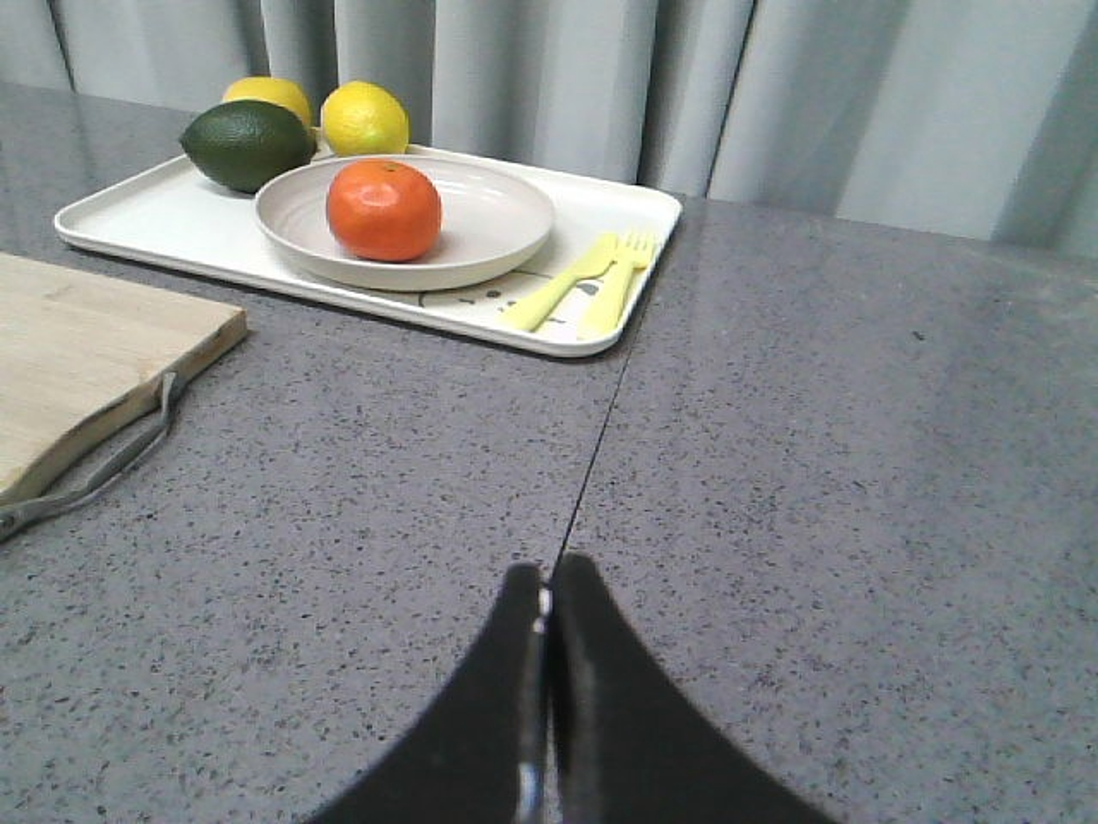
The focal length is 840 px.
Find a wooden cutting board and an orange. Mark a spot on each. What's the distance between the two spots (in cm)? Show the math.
Wooden cutting board: pixel (90, 342), depth ≈ 42.6 cm
Orange: pixel (383, 205), depth ≈ 51.6 cm
Difference across the image ≈ 15.7 cm
Depth difference = 51.6 - 42.6 = 9.0 cm
Total distance = sqrt(difference across the image^2 + depth difference^2) = sqrt(15.7^2 + 9.0^2) = 18.1 cm
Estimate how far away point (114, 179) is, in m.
0.65
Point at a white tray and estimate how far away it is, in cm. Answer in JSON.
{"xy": [165, 215], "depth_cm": 59.5}
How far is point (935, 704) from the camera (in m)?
0.30
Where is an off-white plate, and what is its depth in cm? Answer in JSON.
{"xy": [498, 215], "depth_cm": 62.7}
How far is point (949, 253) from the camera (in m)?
0.66
